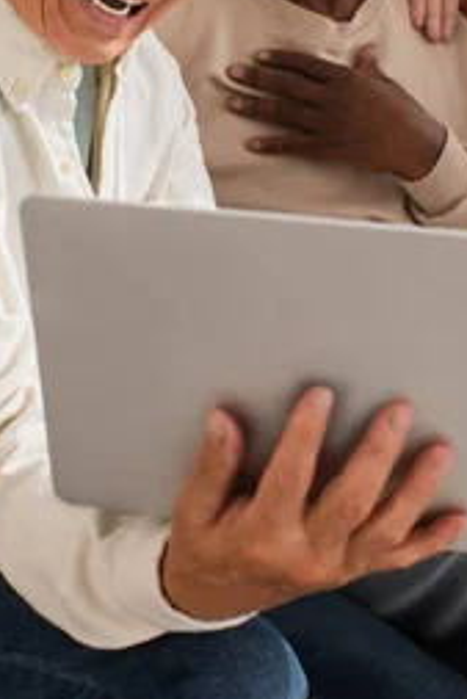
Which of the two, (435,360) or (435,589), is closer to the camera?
(435,360)

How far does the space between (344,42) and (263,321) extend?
1.09 m

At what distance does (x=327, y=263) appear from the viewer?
1048 millimetres

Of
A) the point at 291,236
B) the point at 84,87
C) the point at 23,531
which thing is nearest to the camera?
the point at 291,236

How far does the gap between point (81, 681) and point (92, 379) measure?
30 cm

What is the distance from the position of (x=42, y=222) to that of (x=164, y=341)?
0.34 ft

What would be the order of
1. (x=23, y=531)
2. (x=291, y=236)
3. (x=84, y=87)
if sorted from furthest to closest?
(x=84, y=87) → (x=23, y=531) → (x=291, y=236)

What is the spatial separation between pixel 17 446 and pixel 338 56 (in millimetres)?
956

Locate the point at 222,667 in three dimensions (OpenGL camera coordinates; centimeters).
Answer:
(-1, -23, -130)

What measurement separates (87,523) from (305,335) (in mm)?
237

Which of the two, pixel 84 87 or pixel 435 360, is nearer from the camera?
pixel 435 360

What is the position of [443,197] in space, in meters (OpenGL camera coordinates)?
(0.23, 0.17, -1.96)

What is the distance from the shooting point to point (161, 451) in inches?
44.9

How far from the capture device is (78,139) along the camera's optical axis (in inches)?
61.1

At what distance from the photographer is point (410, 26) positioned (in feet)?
7.04

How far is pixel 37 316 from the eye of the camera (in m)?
1.11

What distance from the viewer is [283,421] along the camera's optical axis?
3.62 feet

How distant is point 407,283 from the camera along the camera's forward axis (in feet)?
3.43

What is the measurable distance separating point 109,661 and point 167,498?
0.21 meters

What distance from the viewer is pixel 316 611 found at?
1598 millimetres

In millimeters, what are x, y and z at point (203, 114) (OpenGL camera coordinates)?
(-35, 268, -2017)

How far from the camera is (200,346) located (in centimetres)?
109

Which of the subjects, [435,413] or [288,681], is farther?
[288,681]
